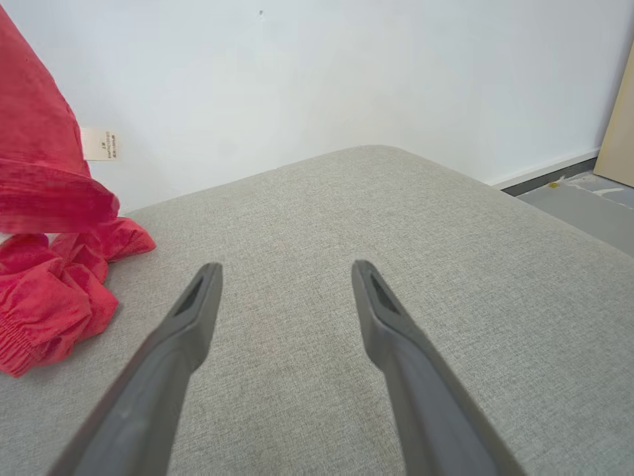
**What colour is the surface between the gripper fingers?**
The surface between the fingers is grey.

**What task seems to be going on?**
Probably handling or folding a garment.

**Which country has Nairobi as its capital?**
Nairobi is the capital of Kenya.

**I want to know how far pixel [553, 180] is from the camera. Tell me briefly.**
About 92.4 cm from the camera.

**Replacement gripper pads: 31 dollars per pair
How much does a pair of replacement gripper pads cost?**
A pair of replacement gripper pads costs 31 dollars.

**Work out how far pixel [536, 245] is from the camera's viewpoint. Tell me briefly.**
I'd estimate 25.7 cm.

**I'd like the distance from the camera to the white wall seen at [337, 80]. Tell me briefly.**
Close to 64.0 cm.

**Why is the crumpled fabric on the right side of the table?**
The crumpled fabric is on the left side, not the right.

